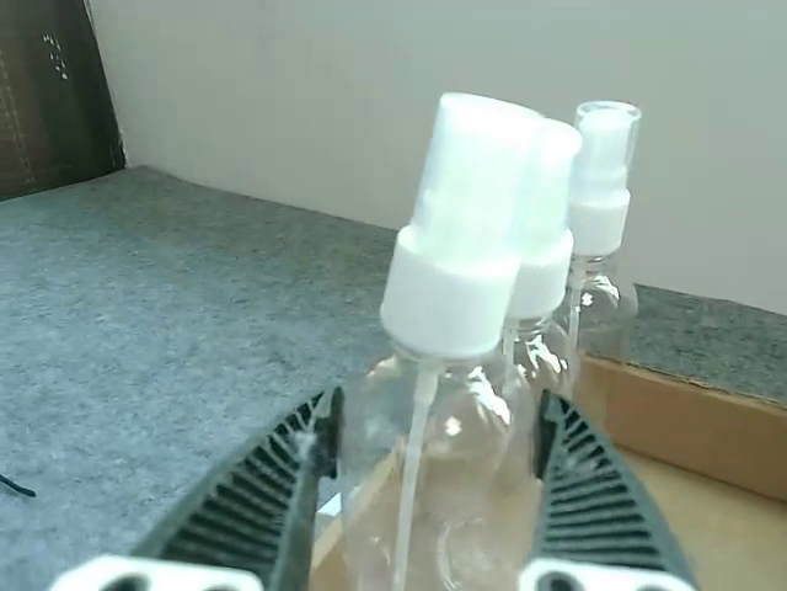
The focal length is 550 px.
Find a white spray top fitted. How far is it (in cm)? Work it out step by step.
Pixel: (608, 123)
Edge pixels: (591, 256), (610, 101)
Apparent span = √((610 - 591)² + (256 - 101)²) = 156 px
Real span ≈ 4.4 cm
Distance = focal length × real span / apparent span = 550 × 4.4 / 156 = 15.5 cm
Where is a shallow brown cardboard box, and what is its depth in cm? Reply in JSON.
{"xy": [715, 443], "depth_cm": 21.4}
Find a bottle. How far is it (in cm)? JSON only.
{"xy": [597, 313], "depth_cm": 18.1}
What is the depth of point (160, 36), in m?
0.529
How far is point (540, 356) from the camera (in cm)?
14.1
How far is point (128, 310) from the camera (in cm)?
35.4
